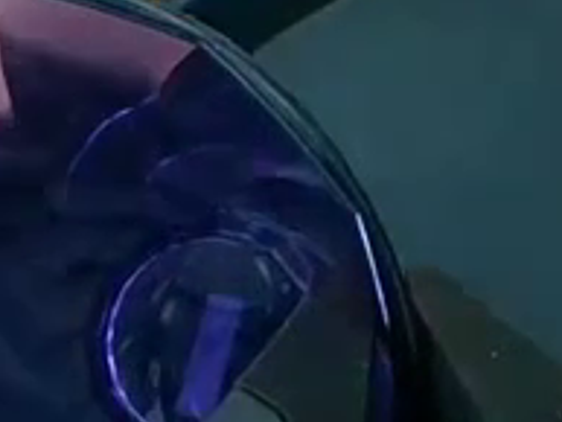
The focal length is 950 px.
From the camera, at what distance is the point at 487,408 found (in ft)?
0.236

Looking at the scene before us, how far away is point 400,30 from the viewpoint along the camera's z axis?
0.843 feet

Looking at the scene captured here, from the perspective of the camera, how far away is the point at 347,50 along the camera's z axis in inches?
10.19

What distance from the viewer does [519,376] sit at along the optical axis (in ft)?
0.253

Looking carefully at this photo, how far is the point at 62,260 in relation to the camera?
0.464 feet

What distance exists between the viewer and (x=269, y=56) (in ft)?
0.861

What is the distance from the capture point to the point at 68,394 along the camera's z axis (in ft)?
0.469

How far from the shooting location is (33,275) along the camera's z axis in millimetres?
141
